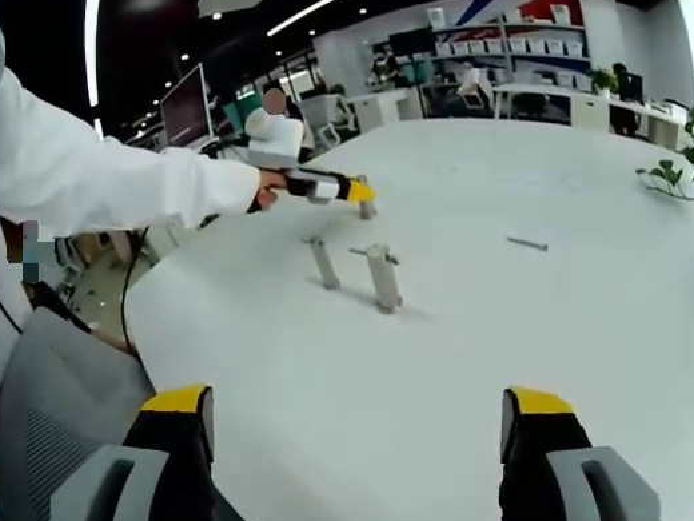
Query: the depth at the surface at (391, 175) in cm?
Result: 56.1 cm
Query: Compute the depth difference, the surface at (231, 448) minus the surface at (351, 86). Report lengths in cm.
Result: -489.0 cm
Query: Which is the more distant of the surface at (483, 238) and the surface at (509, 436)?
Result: the surface at (483, 238)
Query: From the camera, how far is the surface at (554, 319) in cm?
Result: 19.6 cm
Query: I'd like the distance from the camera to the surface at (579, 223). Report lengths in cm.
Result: 28.3 cm
